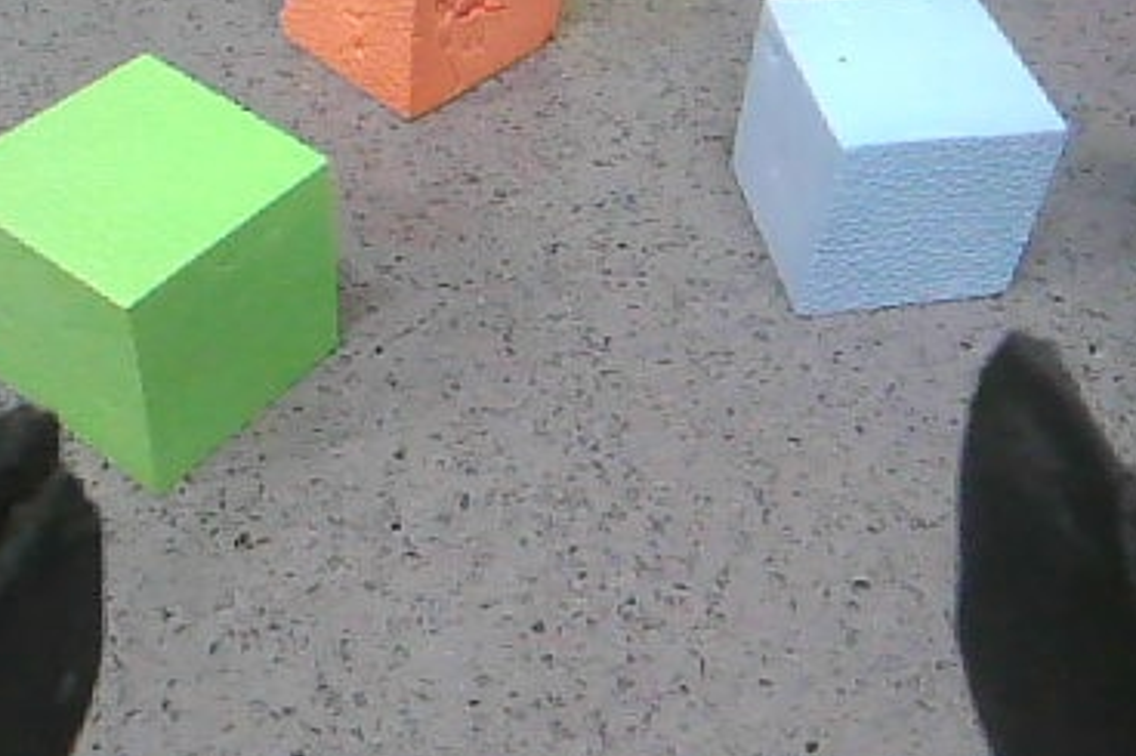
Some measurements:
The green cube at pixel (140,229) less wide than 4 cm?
Nope

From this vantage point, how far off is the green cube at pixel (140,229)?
12.5 in

